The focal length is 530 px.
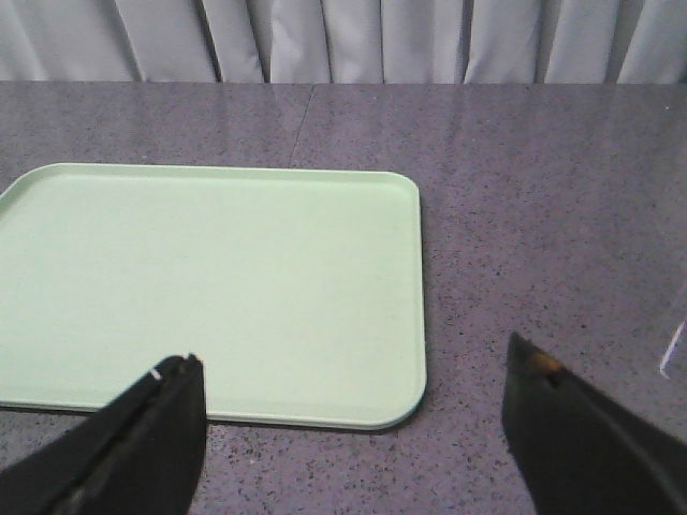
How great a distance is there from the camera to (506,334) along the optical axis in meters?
0.357

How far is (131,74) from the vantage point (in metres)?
0.721

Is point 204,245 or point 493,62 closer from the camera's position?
point 204,245

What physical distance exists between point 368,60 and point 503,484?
1.774 feet

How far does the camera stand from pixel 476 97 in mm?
651

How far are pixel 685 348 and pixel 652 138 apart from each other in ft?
0.967

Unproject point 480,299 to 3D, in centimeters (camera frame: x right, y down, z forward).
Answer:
(10.1, 4.0, 38.3)

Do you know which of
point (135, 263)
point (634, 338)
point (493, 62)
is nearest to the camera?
point (634, 338)

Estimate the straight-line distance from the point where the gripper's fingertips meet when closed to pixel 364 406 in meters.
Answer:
0.208

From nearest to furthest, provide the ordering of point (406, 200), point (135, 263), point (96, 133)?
point (135, 263)
point (406, 200)
point (96, 133)

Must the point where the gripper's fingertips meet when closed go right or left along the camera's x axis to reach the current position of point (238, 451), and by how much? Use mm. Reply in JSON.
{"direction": "left", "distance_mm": 60}

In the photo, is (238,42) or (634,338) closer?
(634,338)

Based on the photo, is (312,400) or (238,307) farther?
(238,307)

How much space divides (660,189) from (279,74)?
46.6 cm

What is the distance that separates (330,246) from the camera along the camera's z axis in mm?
431

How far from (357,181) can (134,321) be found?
0.772 feet

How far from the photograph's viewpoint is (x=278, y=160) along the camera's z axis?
544mm

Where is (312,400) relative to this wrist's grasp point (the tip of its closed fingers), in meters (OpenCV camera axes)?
(-0.019, 0.062, 0.202)

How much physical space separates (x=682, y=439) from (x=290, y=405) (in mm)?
221

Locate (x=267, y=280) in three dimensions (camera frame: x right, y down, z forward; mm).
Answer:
(-55, 27, 401)

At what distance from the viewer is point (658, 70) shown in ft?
2.141

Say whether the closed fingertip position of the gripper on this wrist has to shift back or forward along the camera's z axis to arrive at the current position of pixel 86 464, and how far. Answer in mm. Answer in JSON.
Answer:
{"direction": "back", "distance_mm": 43}

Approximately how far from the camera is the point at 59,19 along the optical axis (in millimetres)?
681

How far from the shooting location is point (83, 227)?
1.491ft

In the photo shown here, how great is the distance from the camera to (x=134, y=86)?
70.4cm

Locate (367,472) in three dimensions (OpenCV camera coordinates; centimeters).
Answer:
(1.5, 12.2, 28.6)
